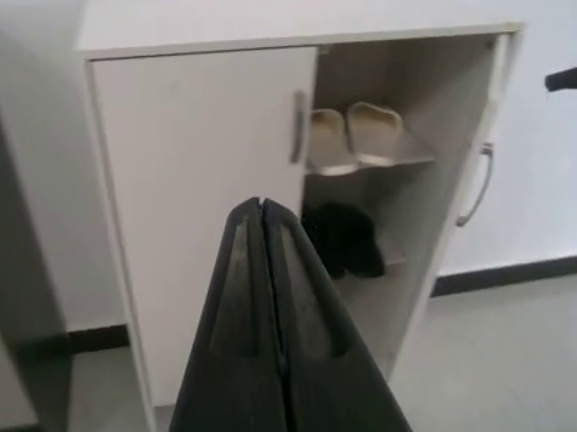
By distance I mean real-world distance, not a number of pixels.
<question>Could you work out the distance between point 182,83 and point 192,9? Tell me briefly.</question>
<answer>Close to 153 millimeters.</answer>
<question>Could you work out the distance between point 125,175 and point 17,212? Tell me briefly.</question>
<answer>Close to 309 millimeters.</answer>
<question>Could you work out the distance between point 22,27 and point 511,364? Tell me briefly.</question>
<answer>Close to 1095 millimeters.</answer>
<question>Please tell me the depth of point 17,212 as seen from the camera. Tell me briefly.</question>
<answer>Estimated at 682 millimeters.</answer>
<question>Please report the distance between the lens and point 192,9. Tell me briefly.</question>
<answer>Roughly 560 millimeters from the viewpoint.</answer>
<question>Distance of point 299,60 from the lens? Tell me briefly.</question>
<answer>The camera is 487 millimeters from point 299,60.</answer>
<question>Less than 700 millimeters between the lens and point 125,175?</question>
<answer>yes</answer>
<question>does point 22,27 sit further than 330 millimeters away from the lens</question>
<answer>yes</answer>
